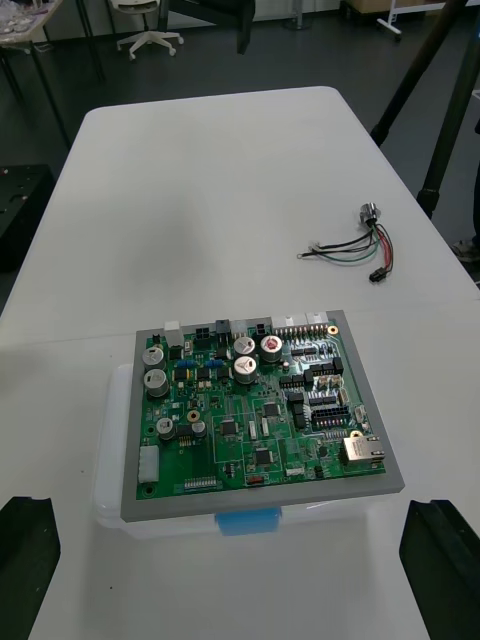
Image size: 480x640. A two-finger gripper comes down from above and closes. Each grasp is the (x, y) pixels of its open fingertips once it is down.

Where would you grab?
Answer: [[175, 448], [177, 415]]

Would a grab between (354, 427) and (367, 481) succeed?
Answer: Yes

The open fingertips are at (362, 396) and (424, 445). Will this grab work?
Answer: No

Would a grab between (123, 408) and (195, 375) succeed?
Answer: Yes

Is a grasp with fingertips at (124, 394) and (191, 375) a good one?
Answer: Yes

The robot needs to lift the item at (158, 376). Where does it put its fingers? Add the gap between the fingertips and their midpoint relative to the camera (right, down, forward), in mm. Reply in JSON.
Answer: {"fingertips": [[126, 393], [191, 380]], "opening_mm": 53, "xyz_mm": [-61, 53, 316]}

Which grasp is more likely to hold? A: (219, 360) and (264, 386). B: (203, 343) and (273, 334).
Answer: A

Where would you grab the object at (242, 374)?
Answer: [[208, 353], [279, 387]]

